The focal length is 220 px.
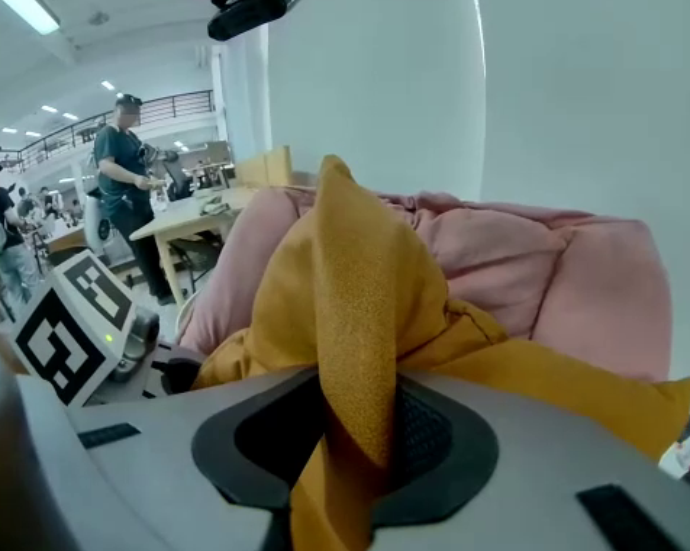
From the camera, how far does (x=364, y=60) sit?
61.6 cm

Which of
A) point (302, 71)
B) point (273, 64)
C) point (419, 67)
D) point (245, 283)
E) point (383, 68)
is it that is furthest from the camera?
point (273, 64)

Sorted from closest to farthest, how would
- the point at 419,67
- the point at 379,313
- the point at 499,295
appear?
the point at 379,313 → the point at 499,295 → the point at 419,67

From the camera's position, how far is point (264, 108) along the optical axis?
4.789ft

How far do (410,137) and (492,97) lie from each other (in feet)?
1.007

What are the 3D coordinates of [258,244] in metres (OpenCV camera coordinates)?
(-0.144, -0.050, 0.352)

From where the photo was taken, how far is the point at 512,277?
0.214 meters

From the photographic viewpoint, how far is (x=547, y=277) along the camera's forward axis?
20.6cm

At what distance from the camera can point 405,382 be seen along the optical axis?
0.085m

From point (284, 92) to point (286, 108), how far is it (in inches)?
4.68

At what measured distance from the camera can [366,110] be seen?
733mm

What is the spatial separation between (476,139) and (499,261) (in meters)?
0.449

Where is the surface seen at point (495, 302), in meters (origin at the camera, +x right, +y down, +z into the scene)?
(0.174, 0.035, 0.225)

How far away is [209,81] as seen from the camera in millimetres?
3991

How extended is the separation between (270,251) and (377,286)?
0.299 metres

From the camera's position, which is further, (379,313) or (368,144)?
(368,144)

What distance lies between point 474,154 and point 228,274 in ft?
2.119

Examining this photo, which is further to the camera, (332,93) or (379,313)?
(332,93)

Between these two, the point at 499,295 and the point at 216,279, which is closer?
the point at 499,295

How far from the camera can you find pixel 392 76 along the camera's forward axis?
1.863 ft

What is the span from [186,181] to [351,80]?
9.828 ft

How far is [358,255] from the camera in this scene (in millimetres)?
95

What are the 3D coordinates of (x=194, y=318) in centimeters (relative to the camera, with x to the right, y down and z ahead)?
(-25.0, 7.5, 33.0)
